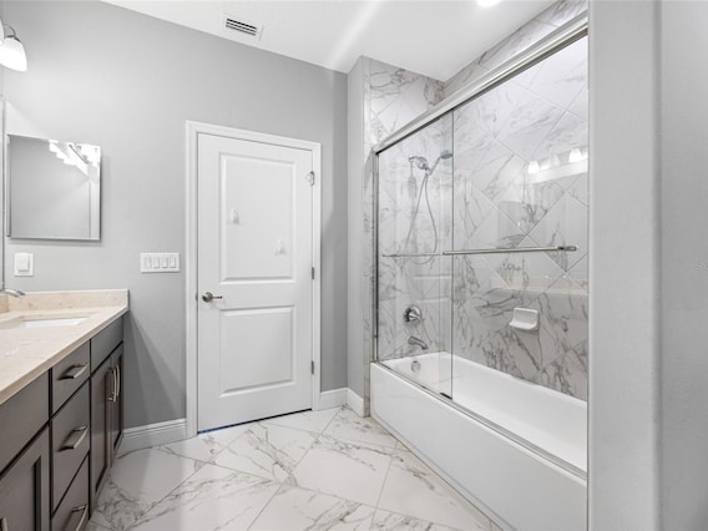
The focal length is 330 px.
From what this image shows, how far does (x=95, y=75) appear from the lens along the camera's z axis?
5.95 feet

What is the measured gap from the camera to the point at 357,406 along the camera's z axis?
244cm

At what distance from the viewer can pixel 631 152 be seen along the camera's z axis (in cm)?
73

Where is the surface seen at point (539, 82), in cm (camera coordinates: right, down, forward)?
(108, -107, 200)

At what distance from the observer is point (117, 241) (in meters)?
1.87

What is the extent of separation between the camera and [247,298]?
2236 millimetres

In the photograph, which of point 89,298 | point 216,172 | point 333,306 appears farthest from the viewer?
point 333,306

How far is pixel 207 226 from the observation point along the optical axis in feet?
6.87

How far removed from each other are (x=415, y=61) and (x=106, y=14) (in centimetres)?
199

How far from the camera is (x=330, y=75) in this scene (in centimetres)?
252

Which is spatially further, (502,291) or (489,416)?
(502,291)

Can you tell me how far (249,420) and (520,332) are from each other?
1.87 metres

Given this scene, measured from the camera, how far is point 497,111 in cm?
216

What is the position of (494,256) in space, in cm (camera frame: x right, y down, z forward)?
(92, -6, 224)

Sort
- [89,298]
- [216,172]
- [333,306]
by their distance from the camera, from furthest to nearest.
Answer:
1. [333,306]
2. [216,172]
3. [89,298]

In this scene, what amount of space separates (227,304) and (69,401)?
1162mm

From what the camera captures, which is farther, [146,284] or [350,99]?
[350,99]

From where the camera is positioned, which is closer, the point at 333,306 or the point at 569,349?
the point at 569,349

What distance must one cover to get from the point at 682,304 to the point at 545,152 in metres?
1.51

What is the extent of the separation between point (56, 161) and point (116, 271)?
65 cm

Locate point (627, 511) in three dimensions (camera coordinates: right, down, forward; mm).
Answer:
(582, 526, 733)

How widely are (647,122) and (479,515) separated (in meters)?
1.59

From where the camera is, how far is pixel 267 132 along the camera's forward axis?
2.28m
